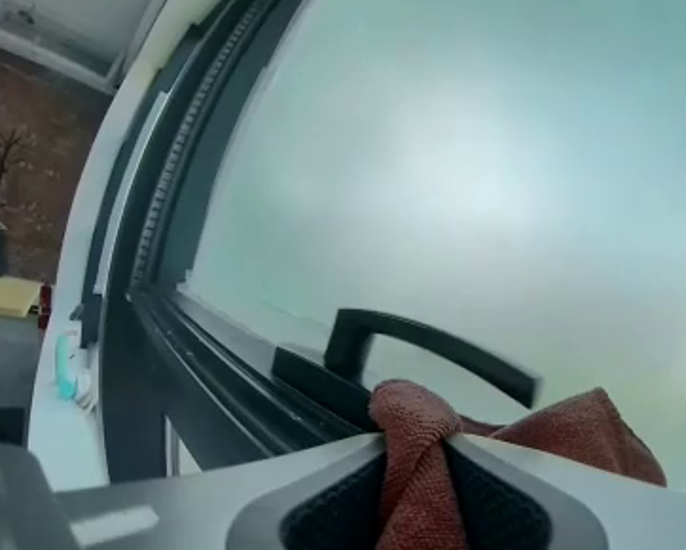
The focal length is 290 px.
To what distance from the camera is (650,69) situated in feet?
0.315

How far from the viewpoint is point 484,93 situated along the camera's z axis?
0.585 ft

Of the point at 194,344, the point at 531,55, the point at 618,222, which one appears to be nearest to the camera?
the point at 618,222

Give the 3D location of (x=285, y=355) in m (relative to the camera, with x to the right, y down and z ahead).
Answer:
(-0.041, 0.054, 0.197)

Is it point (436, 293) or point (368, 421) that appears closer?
point (368, 421)

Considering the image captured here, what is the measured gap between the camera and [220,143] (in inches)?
18.15

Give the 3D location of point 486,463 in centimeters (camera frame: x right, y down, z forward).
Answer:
(3.8, 5.5, 6.5)

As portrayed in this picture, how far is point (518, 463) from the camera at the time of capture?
0.199ft

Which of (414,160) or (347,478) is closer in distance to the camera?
(347,478)

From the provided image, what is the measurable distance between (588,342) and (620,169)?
0.336ft

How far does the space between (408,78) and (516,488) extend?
0.300 m

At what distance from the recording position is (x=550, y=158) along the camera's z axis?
13.7 centimetres

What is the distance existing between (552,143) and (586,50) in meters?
0.093

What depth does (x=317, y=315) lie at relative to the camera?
240mm

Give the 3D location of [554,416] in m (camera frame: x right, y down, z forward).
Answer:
(0.077, 0.054, 0.080)

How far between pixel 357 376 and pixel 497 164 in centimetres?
16.0

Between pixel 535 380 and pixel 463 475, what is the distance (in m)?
0.044

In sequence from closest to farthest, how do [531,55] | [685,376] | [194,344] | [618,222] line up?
1. [685,376]
2. [618,222]
3. [531,55]
4. [194,344]

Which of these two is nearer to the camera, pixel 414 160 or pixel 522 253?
pixel 522 253

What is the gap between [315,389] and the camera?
170mm

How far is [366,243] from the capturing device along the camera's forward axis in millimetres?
221

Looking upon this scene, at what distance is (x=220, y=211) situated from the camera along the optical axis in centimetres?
43.3

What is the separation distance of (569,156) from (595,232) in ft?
0.170
